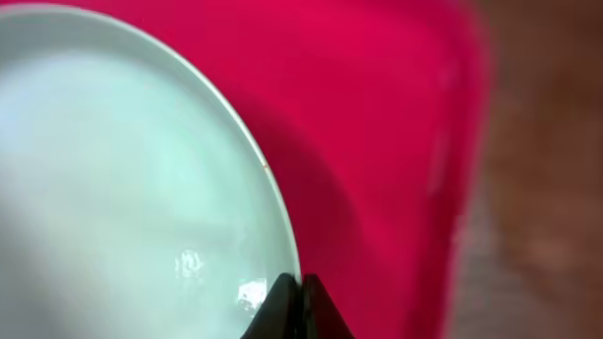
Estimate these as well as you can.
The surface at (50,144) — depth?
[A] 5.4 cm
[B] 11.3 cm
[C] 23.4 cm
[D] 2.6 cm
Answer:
B
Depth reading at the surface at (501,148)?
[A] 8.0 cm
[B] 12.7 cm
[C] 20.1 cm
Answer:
C
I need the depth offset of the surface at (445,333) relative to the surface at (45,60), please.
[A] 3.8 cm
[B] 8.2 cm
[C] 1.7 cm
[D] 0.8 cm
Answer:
B
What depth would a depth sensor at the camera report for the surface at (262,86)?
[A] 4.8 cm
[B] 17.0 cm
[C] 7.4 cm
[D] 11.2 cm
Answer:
B
